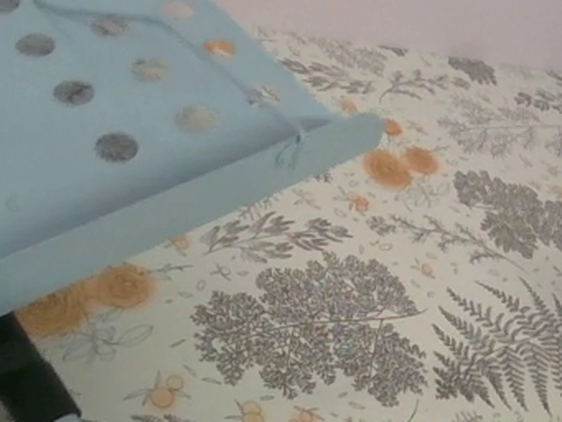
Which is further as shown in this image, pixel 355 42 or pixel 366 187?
pixel 355 42

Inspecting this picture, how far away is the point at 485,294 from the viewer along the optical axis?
1.605 ft

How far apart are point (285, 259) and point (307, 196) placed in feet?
0.206

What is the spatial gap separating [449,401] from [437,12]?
38.5cm

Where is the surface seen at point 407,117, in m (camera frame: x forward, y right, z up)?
(0.601, 0.106, 0.077)

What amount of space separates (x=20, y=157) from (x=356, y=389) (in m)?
0.215

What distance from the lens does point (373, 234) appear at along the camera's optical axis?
486mm

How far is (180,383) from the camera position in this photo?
35.6 cm

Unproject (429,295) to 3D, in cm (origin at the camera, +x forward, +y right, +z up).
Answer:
(46.7, 9.8, -5.6)

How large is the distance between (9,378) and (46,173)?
0.279 feet

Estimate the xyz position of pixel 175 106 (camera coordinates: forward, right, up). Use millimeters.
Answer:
(342, -50, 49)

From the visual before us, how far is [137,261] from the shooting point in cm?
39.8

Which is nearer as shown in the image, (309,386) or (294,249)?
(309,386)

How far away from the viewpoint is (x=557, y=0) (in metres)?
0.693

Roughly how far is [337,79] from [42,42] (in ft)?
0.949

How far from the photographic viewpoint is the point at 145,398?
344 millimetres

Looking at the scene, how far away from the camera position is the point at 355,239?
1.560 ft

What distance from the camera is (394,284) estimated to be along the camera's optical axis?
462mm

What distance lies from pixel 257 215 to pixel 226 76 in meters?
0.118

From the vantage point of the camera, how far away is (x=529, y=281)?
51.8 centimetres

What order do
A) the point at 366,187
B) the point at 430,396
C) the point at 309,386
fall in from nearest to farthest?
1. the point at 309,386
2. the point at 430,396
3. the point at 366,187

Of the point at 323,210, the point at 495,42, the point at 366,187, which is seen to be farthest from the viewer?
the point at 495,42
